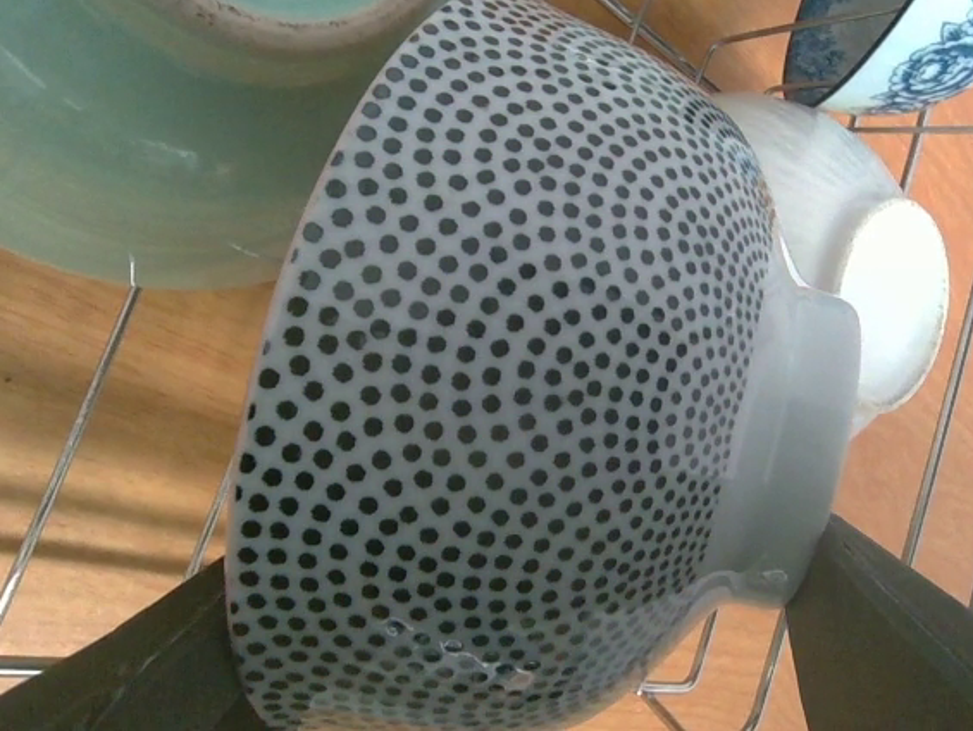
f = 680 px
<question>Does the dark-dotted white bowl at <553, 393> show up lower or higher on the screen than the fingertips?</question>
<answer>Higher</answer>
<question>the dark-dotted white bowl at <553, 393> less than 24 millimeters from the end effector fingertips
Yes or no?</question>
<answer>No</answer>
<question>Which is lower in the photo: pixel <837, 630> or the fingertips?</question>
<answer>Pixel <837, 630></answer>
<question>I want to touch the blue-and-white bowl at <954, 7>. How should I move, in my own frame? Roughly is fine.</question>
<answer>Right by 95 millimeters, up by 68 millimeters, forward by 103 millimeters</answer>
